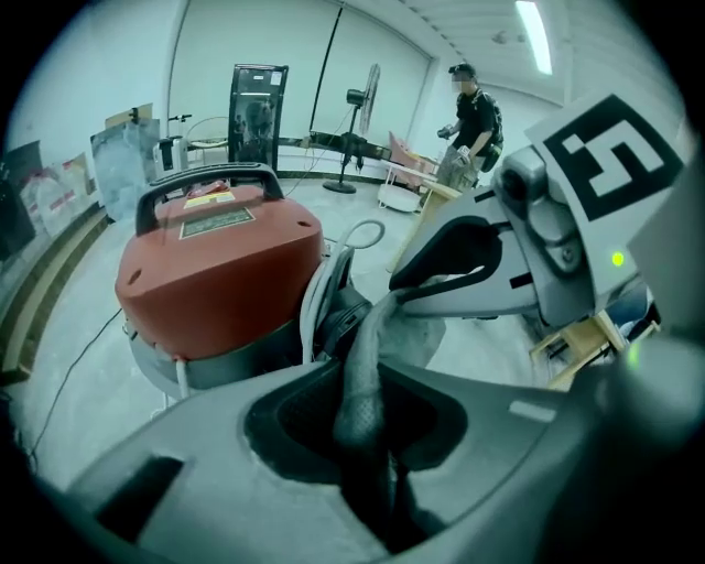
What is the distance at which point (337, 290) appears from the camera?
0.455ft

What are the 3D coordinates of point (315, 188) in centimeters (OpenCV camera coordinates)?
(-41.4, -101.3, 176.8)

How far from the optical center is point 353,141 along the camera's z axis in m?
2.01

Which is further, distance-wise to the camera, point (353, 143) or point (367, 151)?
point (367, 151)

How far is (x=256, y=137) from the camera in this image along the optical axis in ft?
3.11

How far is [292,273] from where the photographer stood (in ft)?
0.37

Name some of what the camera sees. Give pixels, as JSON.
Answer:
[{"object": "grey fabric dust bag", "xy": [362, 375]}]

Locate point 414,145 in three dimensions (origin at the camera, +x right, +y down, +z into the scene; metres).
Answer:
(1.157, -2.384, 2.459)

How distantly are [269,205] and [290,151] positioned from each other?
2.30 meters

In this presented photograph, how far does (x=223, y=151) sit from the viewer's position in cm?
130.7

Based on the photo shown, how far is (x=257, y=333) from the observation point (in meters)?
0.10

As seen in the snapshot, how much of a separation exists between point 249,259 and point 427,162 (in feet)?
10.86

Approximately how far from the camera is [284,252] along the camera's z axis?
102 mm

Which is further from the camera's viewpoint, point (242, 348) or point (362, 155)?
point (362, 155)

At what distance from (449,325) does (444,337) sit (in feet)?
0.28

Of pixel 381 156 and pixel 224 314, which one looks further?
pixel 381 156

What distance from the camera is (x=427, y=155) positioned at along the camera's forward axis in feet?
8.89

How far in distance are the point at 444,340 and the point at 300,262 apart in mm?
716
